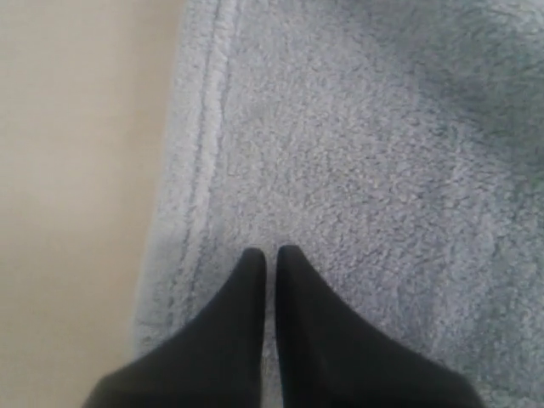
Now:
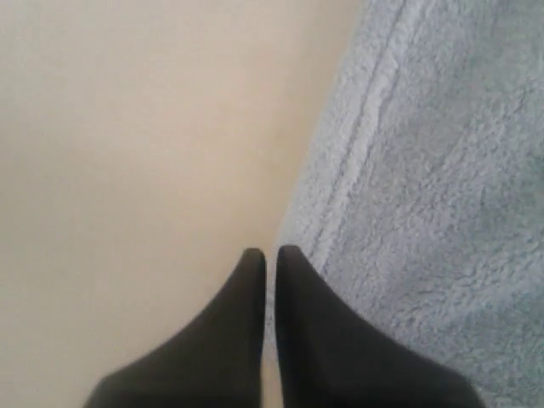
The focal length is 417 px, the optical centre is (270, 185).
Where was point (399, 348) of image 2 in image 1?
on the gripper
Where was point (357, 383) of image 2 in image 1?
on the gripper
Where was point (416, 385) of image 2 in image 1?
on the gripper
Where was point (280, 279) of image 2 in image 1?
on the gripper
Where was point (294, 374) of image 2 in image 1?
on the gripper
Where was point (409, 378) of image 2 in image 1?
on the gripper
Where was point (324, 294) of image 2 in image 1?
on the gripper
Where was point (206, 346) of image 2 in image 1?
on the gripper
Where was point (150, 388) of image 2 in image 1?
on the gripper
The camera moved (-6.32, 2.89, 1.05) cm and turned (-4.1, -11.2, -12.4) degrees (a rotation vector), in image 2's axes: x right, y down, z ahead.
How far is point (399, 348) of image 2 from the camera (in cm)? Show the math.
Same point in image 1: it moves with the camera, so can't triangulate
Depth ~ 6.8 cm
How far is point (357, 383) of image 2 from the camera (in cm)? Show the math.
Same point in image 1: it moves with the camera, so can't triangulate
Depth ~ 5.4 cm
